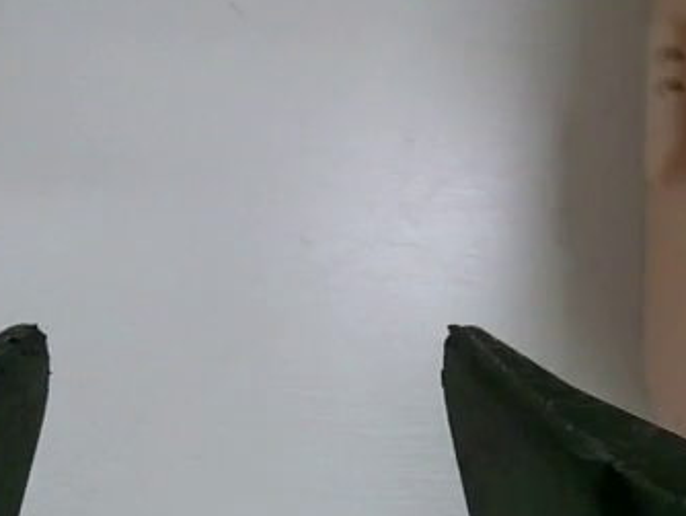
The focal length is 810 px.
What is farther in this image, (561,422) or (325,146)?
(325,146)

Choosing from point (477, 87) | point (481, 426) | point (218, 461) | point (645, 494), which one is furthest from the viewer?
point (477, 87)

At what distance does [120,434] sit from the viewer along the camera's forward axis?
1.357ft

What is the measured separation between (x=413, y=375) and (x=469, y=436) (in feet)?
1.003

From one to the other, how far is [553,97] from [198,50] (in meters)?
0.207

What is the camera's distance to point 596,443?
90 mm

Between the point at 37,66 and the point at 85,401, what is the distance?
192 mm

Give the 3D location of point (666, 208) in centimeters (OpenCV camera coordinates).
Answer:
(15.1, -2.3, 38.9)

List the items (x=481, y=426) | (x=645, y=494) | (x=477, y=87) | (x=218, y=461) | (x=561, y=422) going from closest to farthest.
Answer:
(x=645, y=494)
(x=561, y=422)
(x=481, y=426)
(x=218, y=461)
(x=477, y=87)

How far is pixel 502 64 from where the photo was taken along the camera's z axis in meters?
0.475

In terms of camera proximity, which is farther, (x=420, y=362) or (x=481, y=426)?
(x=420, y=362)

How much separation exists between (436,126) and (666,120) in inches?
4.94

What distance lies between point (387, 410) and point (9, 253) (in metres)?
0.221

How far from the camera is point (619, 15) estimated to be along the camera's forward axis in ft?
1.607

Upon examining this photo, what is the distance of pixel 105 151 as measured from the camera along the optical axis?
441 millimetres

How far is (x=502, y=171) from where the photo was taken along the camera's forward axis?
0.463 meters

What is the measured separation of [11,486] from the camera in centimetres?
12.8

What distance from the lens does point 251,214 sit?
1.454ft

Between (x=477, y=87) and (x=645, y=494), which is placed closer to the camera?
(x=645, y=494)

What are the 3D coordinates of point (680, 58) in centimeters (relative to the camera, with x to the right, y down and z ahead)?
(15.5, -9.2, 38.3)

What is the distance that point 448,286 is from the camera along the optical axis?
0.448m

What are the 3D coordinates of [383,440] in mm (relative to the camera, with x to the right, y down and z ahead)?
(20, 96, 429)
